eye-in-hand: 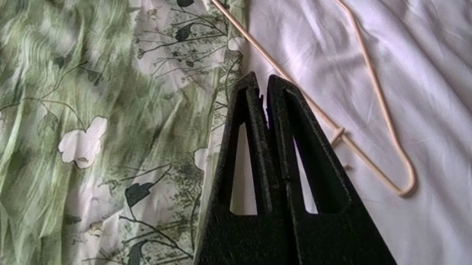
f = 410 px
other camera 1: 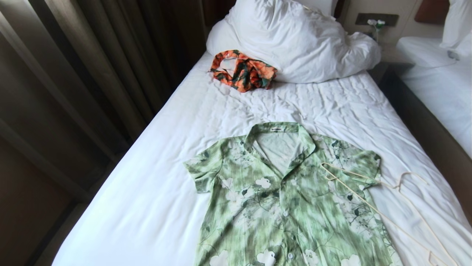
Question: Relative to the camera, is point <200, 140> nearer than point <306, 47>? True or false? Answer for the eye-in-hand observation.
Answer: True

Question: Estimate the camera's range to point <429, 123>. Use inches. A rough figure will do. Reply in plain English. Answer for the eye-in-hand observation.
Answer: The estimated depth of point <429, 123> from the camera is 14 inches.

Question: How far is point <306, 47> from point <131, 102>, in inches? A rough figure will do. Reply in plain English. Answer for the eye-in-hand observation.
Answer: The vector from point <306, 47> to point <131, 102> has a length of 7 inches.

